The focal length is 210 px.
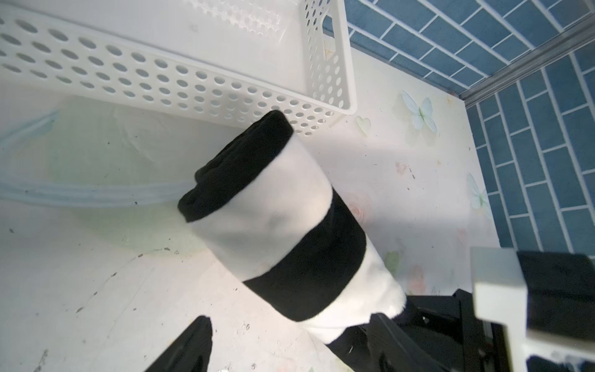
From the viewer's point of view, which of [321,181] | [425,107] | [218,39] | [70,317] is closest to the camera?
[321,181]

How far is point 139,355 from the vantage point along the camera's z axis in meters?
0.176

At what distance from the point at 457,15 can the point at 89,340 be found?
0.691 metres

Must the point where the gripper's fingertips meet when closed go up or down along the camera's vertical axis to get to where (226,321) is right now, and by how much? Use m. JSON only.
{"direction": "down", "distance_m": 0.069}

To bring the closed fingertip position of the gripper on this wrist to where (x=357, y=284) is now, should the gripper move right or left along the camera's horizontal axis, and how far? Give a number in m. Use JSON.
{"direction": "right", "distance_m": 0.046}

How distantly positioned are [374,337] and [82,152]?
261 millimetres

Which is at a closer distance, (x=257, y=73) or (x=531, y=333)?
(x=531, y=333)

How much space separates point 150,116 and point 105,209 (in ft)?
0.312

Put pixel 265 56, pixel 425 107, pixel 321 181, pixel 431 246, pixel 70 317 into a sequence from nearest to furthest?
pixel 321 181
pixel 70 317
pixel 265 56
pixel 431 246
pixel 425 107

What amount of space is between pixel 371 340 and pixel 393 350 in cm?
2.0

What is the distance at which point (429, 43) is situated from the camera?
1.483 ft

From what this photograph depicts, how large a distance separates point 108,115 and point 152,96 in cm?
4.5

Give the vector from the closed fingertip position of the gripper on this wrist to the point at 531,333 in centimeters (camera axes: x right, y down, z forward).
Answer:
(11.4, 1.1, 0.3)

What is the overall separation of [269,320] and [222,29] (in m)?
0.339

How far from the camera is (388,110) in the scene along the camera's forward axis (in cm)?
39.8

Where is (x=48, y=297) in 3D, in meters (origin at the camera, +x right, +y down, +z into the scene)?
(-0.190, 0.075, 0.161)

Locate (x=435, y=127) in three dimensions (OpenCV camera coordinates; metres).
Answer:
(0.315, -0.136, 0.459)

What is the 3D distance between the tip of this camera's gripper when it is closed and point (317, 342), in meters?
0.188

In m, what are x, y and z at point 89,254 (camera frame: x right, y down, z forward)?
(-0.172, 0.048, 0.176)

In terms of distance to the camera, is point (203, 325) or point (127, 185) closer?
point (203, 325)

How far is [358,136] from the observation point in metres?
0.345

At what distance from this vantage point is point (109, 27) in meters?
0.215

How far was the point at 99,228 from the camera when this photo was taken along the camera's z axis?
7.15 inches

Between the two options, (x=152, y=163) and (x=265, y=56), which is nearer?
(x=152, y=163)

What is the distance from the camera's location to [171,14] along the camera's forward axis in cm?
24.6

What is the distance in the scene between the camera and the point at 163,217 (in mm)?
203

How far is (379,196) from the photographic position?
337 millimetres
